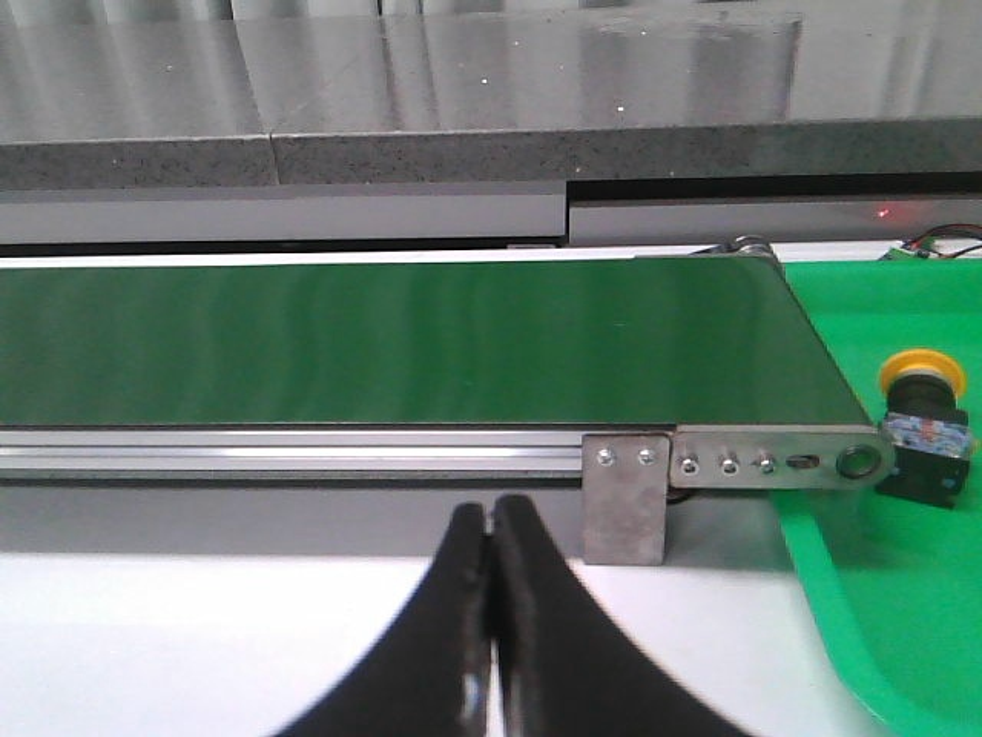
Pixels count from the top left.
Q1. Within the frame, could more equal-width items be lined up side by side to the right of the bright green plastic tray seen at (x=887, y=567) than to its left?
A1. No.

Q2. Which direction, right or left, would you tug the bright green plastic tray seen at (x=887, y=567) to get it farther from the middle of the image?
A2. Right.

